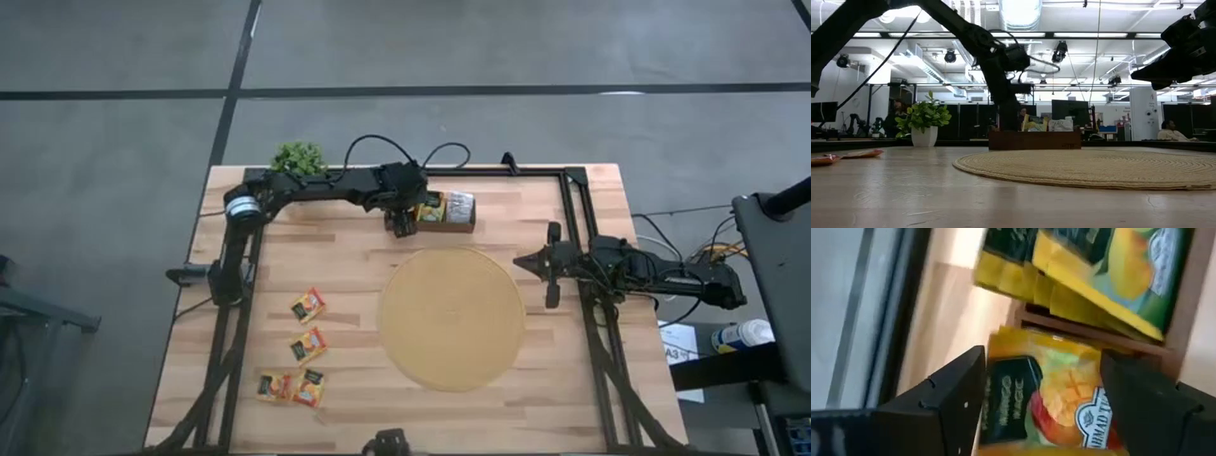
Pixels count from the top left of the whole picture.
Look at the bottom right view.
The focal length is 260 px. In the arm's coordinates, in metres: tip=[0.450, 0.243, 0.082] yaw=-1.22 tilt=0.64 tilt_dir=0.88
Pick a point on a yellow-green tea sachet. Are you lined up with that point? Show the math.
Yellow-green tea sachet: pixel (1040, 400)
Going straight down, the gripper lands at: (1046, 358)
Offset right in the picture ≈ -0.003 m
Offset up in the picture ≈ -0.016 m
Picture right, in the arm's axes = (cos(yaw), sin(yaw)) = (cos(-1.22), sin(-1.22)) = (0.344, -0.939)
Picture up, in the arm's axes = (-sin(yaw), cos(yaw)) = (0.939, 0.344)
Move = offset right × picture right + offset up × picture up = -0.003 × (0.344, -0.939) + (-0.016) × (0.939, 0.344) = (-0.016, -0.003) m
Target = tip + move = (0.450, 0.243) + (-0.016, -0.003) = (0.434, 0.240) m
Length of the move = √((-0.016)² + (-0.003)²) = 0.016 m
Lined up (within 0.02 m)? 0.016 < 0.02, so yes
